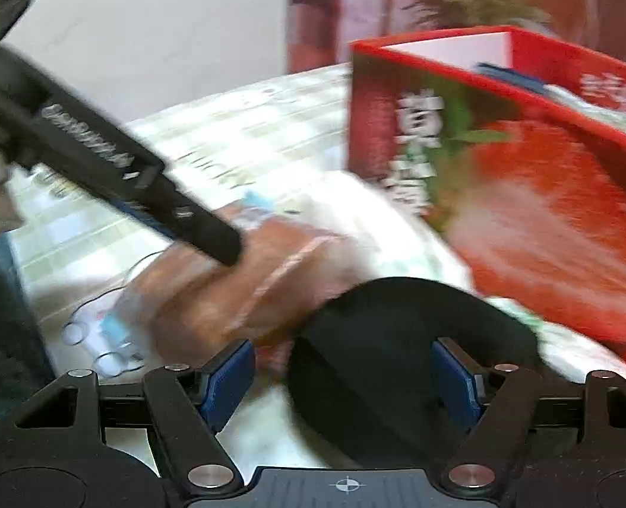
[request] Report the depth value at point (481, 264). Measure in millimeters. Roughly is fine. Just the number.
[reply] 250
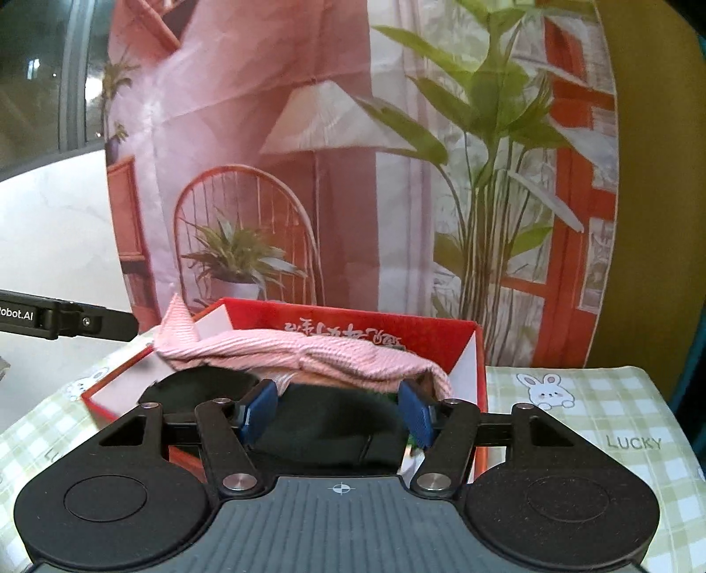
[request] Report the depth value at point (500, 133). Measure in millimeters. Roughly is fine. Just the number.
[reply] 390
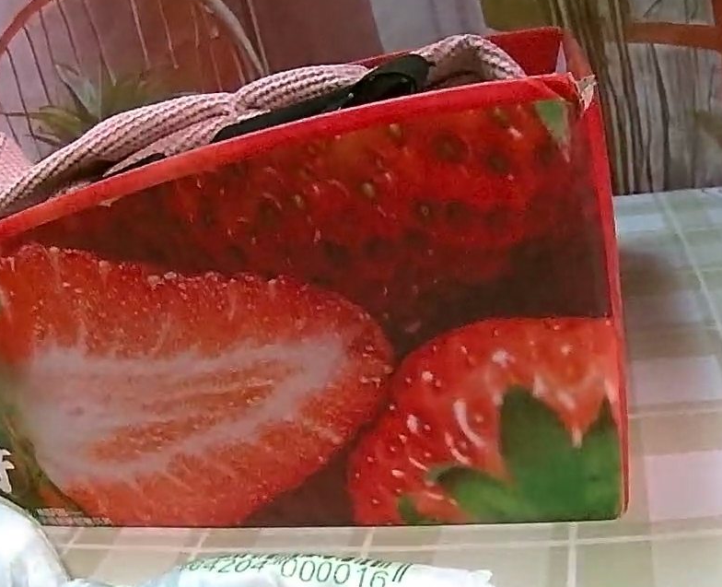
[request] Report the depth value at point (7, 250). Measure in millimeters. Roughly is fine. Just the number.
[reply] 204
